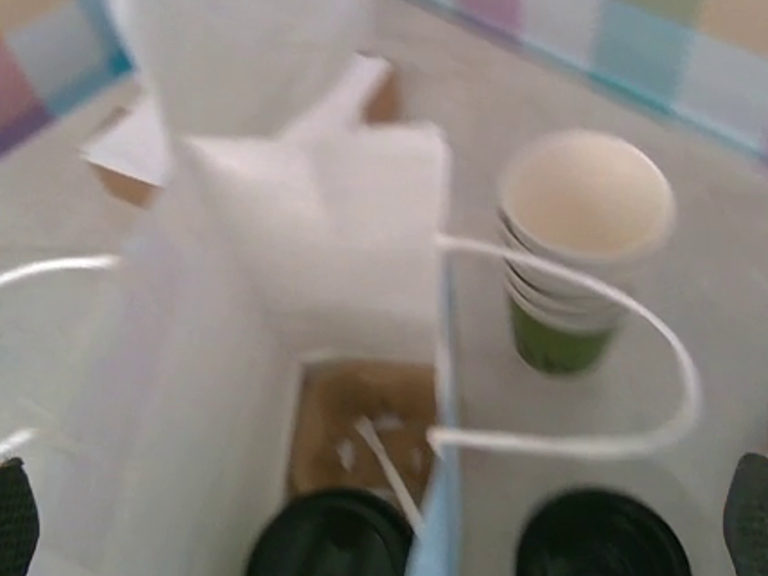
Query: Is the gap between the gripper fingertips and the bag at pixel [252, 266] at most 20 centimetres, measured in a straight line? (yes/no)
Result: No.
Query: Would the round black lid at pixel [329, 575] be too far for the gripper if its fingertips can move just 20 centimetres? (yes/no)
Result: Yes.
